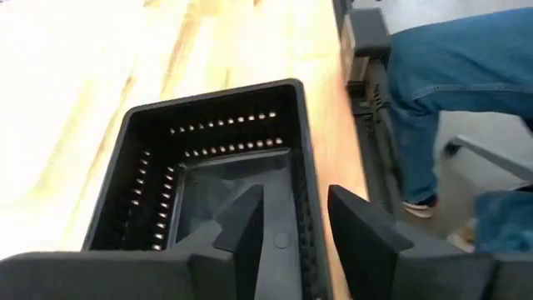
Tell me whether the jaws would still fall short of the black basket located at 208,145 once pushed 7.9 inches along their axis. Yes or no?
No.
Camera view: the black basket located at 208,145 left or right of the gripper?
Left.
